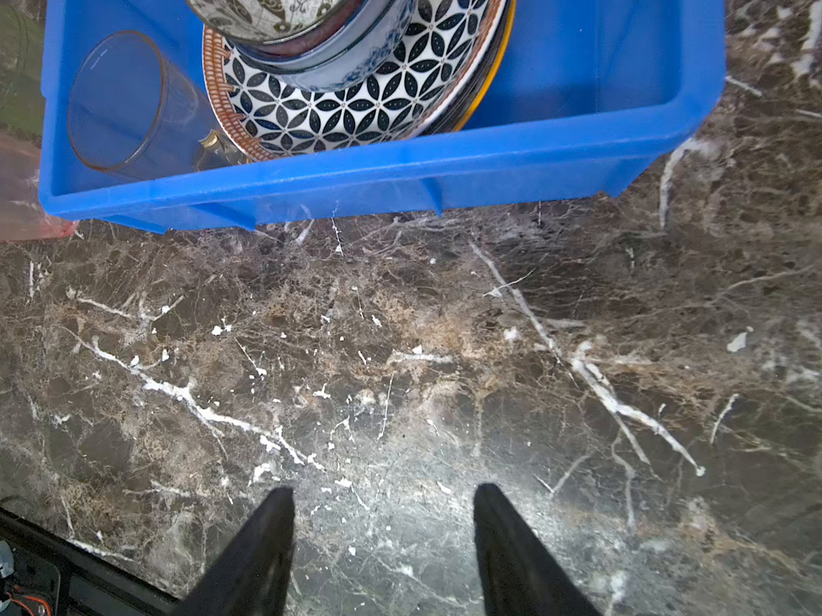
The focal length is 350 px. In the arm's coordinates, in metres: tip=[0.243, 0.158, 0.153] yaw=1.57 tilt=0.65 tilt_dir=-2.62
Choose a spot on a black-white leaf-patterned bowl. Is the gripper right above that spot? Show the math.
Black-white leaf-patterned bowl: at (279, 121)
Going straight down, the gripper lands at: (458, 407)
Gap right in the image ≈ -0.113 m
Gap up in the image ≈ 0.183 m
Image right, in the arm's axes = (cos(yaw), sin(yaw)) = (cos(1.57), sin(1.57)) = (0.001, 1.000)
Image up, in the arm's axes = (-sin(yaw), cos(yaw)) = (-1.000, 0.001)
Move = gap right × image right + gap up × image up = -0.113 × (0.001, 1.000) + 0.183 × (-1.000, 0.001) = (-0.183, -0.113) m
New position = tip + move = (0.243, 0.158) + (-0.183, -0.113) = (0.060, 0.045) m
Length of the move = √((-0.183)² + (-0.113)²) = 0.215 m
Lined up (within 0.02 m)? 0.215 ≥ 0.02, so no
